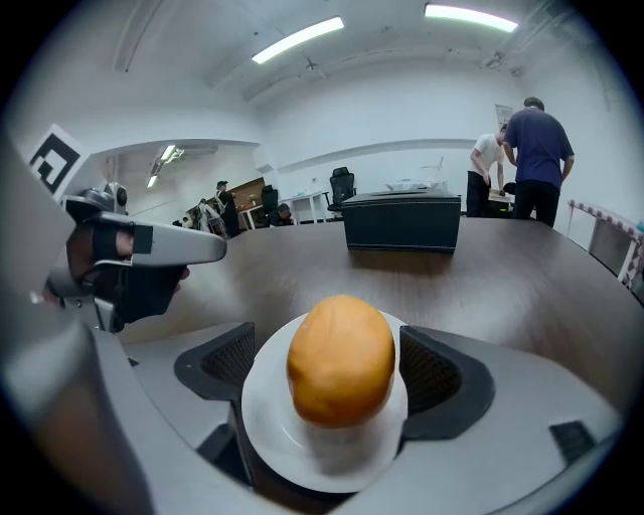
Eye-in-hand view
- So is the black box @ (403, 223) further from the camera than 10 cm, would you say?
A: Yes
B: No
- A
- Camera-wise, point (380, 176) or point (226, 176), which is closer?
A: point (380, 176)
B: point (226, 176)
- A
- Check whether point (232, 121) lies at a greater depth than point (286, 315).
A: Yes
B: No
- A
